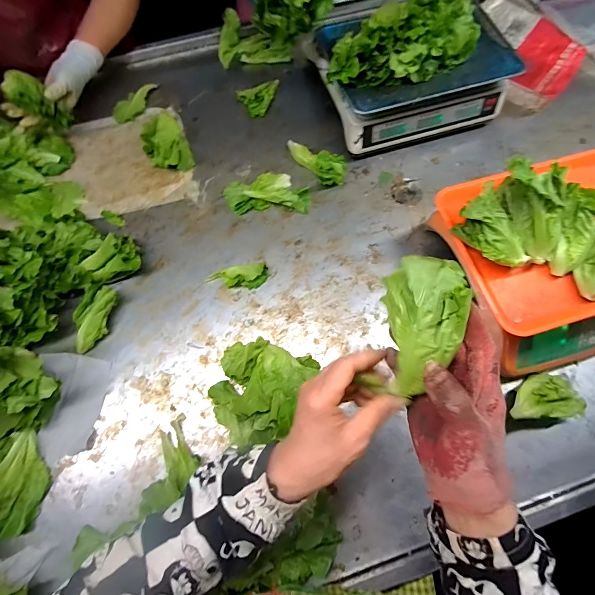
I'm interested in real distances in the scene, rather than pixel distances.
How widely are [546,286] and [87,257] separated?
0.70 meters

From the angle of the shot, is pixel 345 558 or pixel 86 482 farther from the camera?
pixel 86 482

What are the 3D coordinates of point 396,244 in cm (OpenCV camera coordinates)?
(18.0, -9.7, 59.9)

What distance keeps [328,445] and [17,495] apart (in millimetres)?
483

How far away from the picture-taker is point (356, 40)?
56.1 cm

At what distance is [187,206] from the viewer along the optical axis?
2.111ft

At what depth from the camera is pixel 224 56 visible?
2.515 feet

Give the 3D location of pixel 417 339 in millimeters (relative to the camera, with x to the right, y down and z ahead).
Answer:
(97, 34, 268)

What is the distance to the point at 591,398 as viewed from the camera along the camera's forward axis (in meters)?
0.50

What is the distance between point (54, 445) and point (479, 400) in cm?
57.9

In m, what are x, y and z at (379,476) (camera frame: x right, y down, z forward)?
(0.116, 0.254, 0.471)

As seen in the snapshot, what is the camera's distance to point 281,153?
2.275ft

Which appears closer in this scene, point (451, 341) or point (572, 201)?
point (451, 341)

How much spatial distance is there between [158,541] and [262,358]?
0.25 m

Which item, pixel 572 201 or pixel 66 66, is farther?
pixel 66 66

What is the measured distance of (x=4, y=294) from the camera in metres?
0.48

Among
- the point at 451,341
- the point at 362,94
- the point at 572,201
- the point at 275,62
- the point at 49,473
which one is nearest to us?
the point at 451,341

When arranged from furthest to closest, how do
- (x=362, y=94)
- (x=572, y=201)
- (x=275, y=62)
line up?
(x=275, y=62), (x=362, y=94), (x=572, y=201)

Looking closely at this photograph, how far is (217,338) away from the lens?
1.813 ft

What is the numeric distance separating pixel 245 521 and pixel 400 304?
0.22 m

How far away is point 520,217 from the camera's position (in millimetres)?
447

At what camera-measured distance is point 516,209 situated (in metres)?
0.45

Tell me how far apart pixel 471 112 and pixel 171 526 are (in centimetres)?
80.7
